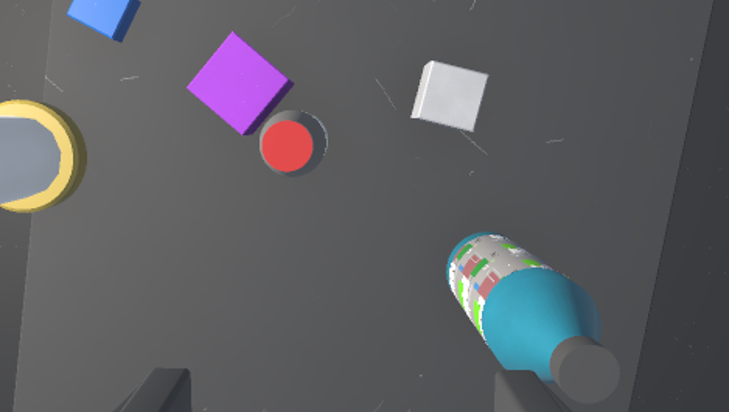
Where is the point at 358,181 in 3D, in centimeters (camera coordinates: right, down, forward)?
(-0.5, -2.1, 50.5)

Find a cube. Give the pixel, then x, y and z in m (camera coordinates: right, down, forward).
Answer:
(240, 84), at (-0.090, -0.088, 0.438)

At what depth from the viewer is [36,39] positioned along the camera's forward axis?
1.341 meters

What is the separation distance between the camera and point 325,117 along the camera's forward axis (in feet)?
1.629

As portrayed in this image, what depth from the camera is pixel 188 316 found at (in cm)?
51.4

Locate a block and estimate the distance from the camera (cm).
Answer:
(103, 8), 45.6 cm

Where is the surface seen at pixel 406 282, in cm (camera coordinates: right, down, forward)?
(3.5, 6.3, 51.8)

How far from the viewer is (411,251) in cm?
51.4

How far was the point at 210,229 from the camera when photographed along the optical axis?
0.505m

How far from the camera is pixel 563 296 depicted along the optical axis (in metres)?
0.355

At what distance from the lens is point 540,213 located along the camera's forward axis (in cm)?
51.5

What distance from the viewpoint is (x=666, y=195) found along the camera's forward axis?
51.7 centimetres

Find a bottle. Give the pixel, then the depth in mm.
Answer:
[292, 143], 358 mm
